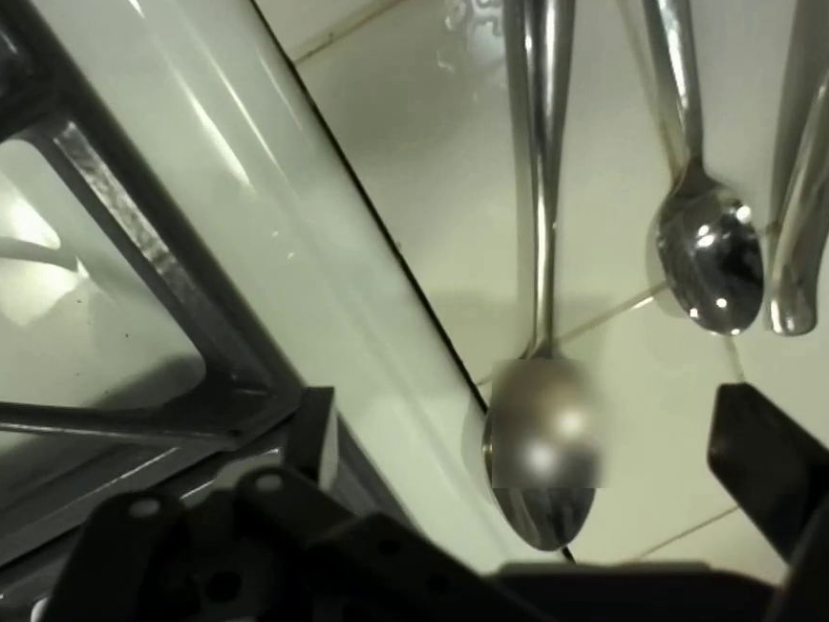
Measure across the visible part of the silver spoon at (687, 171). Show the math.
True size: about 9.1 cm
Edge pixels: (646, 20), (732, 333)
Size in pixels = sqrt((732 - 646)^2 + (333 - 20)^2) = 325 px
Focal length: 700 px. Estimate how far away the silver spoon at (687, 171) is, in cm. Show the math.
Depth = focal length * true size / size in pixels = 700 * 9.1 / 325 = 19.6 cm
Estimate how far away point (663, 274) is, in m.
0.217
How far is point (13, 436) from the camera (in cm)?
24.2
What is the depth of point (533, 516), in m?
0.230
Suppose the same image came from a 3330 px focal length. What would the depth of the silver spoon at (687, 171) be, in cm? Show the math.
Depth = focal length * true size / size in pixels = 3330 * 9.1 / 325 = 93.2 cm
